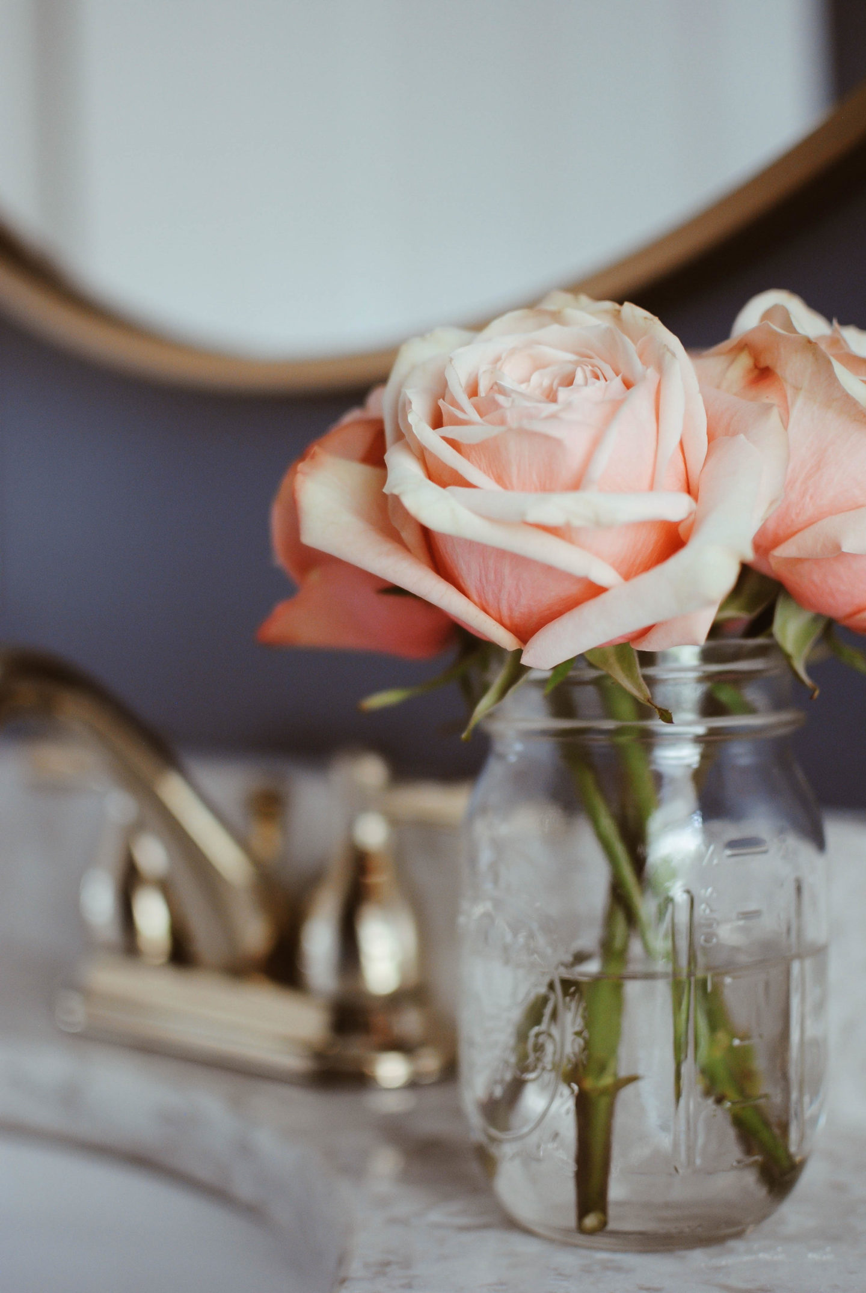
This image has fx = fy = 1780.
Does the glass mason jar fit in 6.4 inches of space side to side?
Yes.

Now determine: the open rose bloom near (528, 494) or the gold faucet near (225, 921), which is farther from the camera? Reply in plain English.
From the camera's viewpoint, the farther of the open rose bloom near (528, 494) and the gold faucet near (225, 921) is the gold faucet.

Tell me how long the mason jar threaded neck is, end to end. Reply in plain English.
The real-world length of the mason jar threaded neck comes to approximately 2.7 inches.

